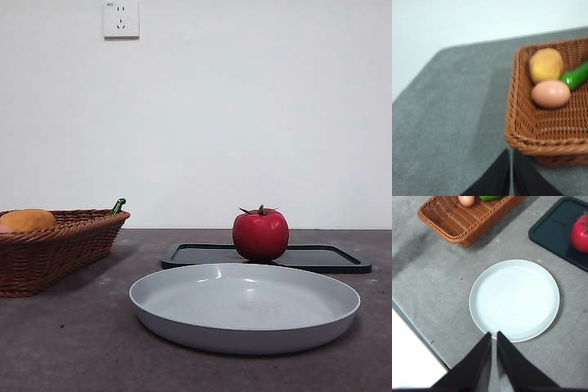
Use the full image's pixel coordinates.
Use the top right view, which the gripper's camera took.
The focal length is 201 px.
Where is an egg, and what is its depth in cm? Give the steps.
Position in the image: (551, 93)
Endpoints: (531, 94), (570, 94)
Apparent span = 570 - 531 = 39 px
Real span ≈ 5.9 cm
Distance = focal length * real span / apparent span = 201 * 5.9 / 39 = 30.4 cm
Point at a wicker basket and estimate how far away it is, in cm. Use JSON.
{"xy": [579, 132], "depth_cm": 27.5}
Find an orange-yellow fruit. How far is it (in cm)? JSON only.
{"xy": [546, 64], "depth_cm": 34.2}
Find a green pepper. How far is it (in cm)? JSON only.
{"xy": [586, 68], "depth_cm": 35.6}
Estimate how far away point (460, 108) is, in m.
0.39
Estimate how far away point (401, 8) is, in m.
0.64
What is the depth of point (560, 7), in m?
0.65
